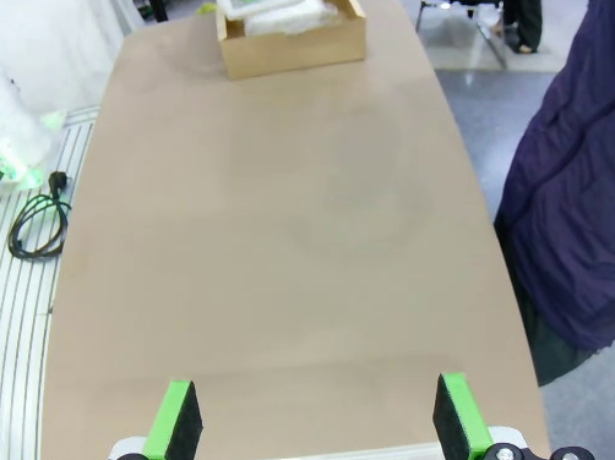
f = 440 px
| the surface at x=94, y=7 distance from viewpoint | 163.2 centimeters |
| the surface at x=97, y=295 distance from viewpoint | 53.9 centimeters |
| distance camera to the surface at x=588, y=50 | 43.8 centimeters |
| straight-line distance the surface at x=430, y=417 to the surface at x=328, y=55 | 58.6 centimeters |
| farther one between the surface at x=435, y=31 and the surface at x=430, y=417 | the surface at x=435, y=31 |
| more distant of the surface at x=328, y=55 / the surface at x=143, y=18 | the surface at x=143, y=18 |
